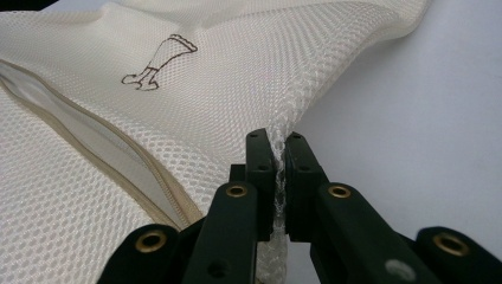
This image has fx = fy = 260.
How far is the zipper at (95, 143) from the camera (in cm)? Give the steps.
Actual size ≈ 2.4 cm
Endpoints: (85, 155), (112, 125)
Size in pixels = √((112 - 85)² + (155 - 125)²) = 40 px
Distance = focal length · actual size / size in pixels = 260 · 2.4 / 40 = 15.6 cm
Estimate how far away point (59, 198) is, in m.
0.13
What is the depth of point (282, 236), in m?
0.09
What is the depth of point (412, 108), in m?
0.17
